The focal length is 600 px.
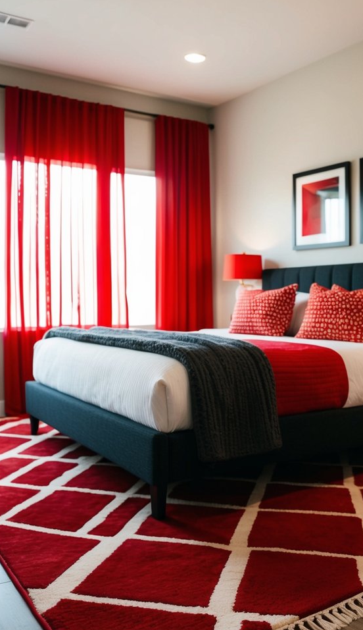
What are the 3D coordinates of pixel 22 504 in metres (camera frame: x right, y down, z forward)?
(-0.73, 0.87, 2.78)

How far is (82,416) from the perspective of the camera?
10.3 feet

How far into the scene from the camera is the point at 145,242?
5.66 m

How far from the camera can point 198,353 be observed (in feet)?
8.75

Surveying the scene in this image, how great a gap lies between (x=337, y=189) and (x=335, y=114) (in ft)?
1.91

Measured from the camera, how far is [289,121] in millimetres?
5011

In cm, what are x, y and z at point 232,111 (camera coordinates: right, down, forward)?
(48, -192, 569)

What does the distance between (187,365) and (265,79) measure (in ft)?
11.3

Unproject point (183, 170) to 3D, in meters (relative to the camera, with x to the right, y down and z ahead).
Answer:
(0.02, -1.37, 5.73)

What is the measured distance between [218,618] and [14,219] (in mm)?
3798

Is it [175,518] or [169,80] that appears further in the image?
[169,80]

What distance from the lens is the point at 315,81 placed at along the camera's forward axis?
186 inches

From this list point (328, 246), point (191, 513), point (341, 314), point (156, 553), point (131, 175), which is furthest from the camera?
point (131, 175)

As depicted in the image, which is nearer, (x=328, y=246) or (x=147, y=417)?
(x=147, y=417)

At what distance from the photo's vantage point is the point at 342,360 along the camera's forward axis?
3.18 meters

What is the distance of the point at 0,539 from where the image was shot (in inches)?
93.1

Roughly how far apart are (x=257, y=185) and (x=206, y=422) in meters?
3.36

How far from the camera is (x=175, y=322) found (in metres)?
5.70

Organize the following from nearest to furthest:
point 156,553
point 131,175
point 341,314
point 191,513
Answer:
point 156,553 < point 191,513 < point 341,314 < point 131,175

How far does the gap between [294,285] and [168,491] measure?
6.51 feet

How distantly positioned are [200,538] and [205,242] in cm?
389

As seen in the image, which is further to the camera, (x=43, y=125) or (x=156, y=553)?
(x=43, y=125)

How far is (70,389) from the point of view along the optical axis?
11.1 feet
